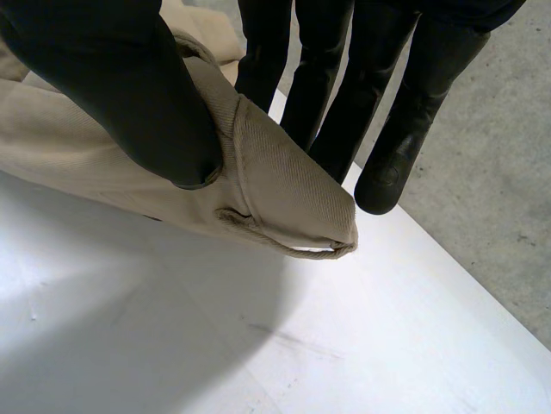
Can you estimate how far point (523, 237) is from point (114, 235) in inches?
Around 25.2 inches
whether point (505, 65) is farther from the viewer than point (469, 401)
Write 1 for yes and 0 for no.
1
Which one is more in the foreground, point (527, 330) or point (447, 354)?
Point (447, 354)
